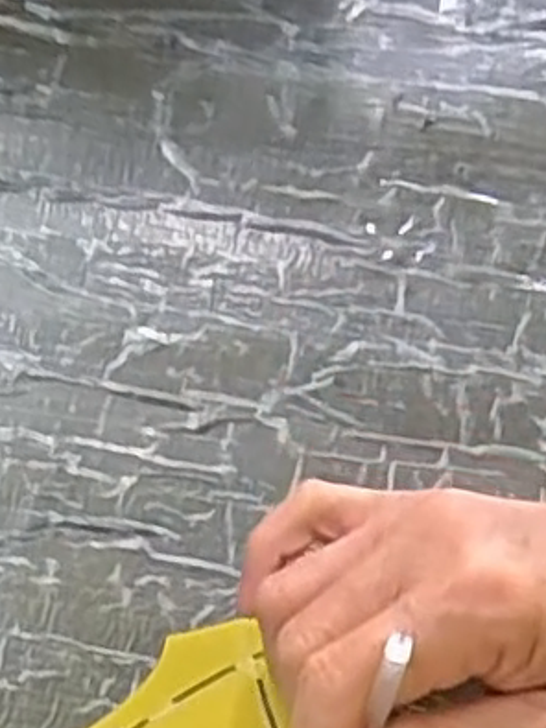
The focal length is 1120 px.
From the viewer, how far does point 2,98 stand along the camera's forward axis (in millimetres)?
415

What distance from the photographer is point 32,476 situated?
13.90 inches

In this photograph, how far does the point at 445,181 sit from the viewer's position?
16.19 inches

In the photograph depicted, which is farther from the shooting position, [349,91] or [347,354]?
[349,91]

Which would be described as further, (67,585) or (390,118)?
(390,118)

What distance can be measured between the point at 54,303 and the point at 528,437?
0.538 feet

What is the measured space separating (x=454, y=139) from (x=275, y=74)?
0.232ft

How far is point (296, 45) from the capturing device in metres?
0.437

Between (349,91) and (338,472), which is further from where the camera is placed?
(349,91)

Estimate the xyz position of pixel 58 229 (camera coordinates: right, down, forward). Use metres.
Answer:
(-0.076, -0.047, 0.395)

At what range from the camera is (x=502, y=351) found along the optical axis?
38.3 centimetres

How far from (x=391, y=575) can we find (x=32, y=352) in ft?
0.539

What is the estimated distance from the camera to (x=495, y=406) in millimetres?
372

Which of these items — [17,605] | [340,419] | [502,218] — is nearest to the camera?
[17,605]

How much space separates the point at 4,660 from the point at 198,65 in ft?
0.758

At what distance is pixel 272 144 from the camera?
412 mm

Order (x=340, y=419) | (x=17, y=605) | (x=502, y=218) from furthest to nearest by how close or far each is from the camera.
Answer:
(x=502, y=218)
(x=340, y=419)
(x=17, y=605)

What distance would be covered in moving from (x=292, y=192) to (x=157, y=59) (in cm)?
7.6

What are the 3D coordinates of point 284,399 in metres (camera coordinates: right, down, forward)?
(0.004, 0.012, 0.371)

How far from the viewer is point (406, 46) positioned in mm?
440

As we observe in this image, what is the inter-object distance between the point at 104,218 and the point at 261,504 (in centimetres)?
11.9

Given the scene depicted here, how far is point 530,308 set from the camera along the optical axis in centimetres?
39.0

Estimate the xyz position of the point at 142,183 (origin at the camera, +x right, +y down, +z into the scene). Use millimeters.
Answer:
(-47, -64, 405)
